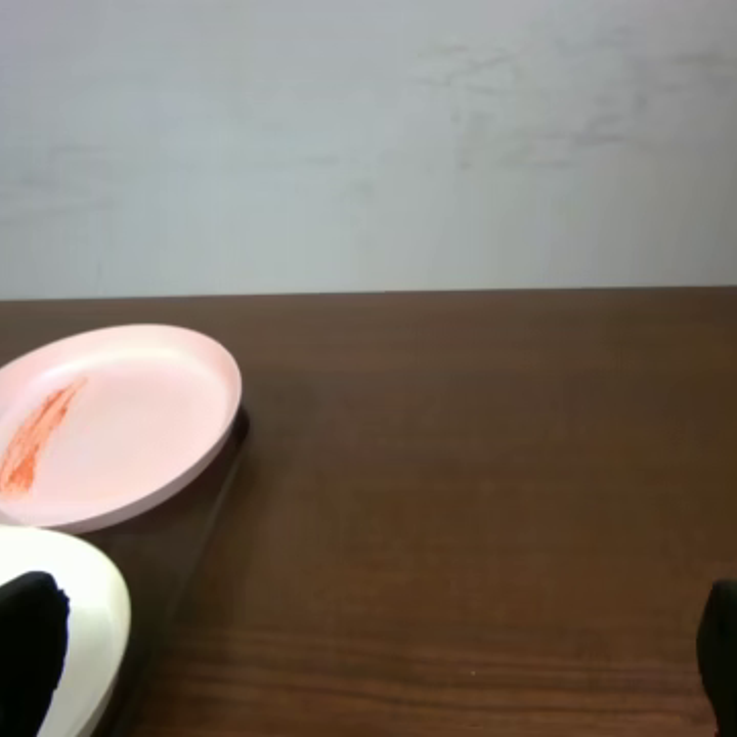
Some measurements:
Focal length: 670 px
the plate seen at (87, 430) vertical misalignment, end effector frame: Down by 0.145 metres
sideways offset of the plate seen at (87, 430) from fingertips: Left by 0.191 metres
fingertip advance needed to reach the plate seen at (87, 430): 0.300 metres
